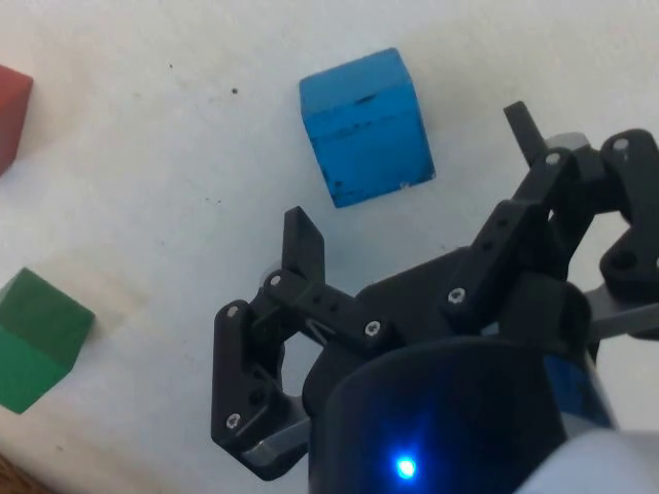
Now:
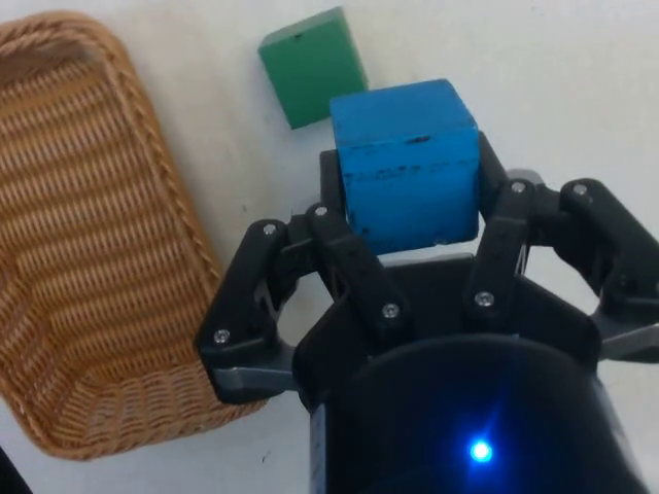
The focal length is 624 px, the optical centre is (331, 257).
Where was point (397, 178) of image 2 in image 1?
moved
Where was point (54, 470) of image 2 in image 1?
out of view
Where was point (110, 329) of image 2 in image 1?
out of view
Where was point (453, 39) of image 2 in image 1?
[147, 254]
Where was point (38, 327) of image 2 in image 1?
out of view
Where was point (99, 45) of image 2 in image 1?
out of view
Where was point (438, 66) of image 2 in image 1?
[149, 279]
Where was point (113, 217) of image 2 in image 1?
out of view
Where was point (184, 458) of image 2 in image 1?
out of view
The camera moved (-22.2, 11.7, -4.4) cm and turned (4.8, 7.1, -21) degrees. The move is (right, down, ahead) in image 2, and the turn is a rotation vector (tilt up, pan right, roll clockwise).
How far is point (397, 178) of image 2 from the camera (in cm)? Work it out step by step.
In image 1: it moved, so can't triangulate
Depth by eye ≈ 20.3 cm
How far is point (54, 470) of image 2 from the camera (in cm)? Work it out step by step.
In image 1: out of view, so can't triangulate
Depth by eye ≈ 58.3 cm
